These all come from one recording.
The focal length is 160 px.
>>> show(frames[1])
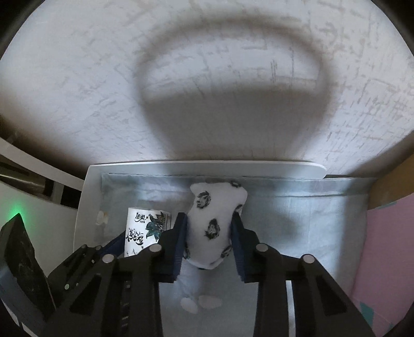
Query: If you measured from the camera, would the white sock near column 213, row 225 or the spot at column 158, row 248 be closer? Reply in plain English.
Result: the spot at column 158, row 248
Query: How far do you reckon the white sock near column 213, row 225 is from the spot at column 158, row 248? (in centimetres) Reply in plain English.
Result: It's about 4.7 cm.
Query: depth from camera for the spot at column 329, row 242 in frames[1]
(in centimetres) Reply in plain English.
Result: About 11.7 cm.
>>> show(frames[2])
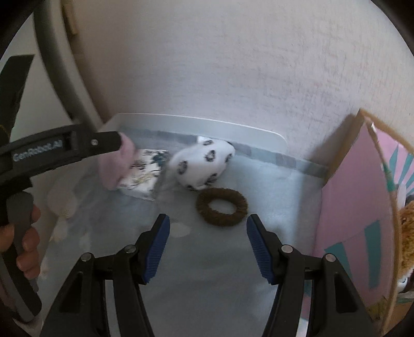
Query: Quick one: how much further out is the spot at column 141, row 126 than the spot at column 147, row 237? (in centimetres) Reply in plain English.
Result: Close to 14.7 cm.
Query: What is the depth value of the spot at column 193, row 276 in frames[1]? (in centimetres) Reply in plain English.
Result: Estimated at 13.9 cm.
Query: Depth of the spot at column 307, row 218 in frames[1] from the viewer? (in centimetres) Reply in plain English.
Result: Approximately 13.2 cm.
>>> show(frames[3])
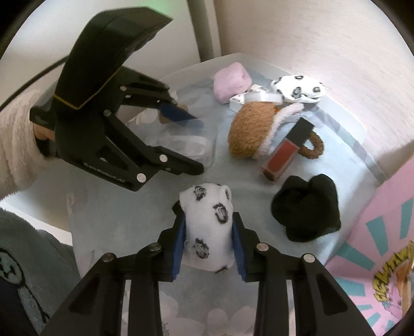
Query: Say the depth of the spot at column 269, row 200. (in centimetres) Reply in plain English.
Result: Depth: 13.9 cm.
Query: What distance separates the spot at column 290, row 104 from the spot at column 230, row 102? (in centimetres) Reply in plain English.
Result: The distance is about 7.5 cm.
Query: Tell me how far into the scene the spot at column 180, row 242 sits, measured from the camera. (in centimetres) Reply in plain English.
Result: Somewhere near 8.8 cm.
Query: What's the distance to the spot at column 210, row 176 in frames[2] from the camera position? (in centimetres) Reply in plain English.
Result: That's 17.3 cm.
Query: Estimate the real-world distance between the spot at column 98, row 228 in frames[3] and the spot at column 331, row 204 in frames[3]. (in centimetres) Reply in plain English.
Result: 21.3 cm or so.
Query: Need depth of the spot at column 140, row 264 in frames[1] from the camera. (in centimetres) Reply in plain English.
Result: The camera is 6.4 cm from the spot at column 140, row 264 in frames[1].
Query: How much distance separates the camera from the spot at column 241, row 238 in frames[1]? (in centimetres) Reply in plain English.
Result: 8.9 cm, roughly.
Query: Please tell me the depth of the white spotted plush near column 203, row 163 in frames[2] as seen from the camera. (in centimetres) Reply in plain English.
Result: 16.9 cm, roughly.
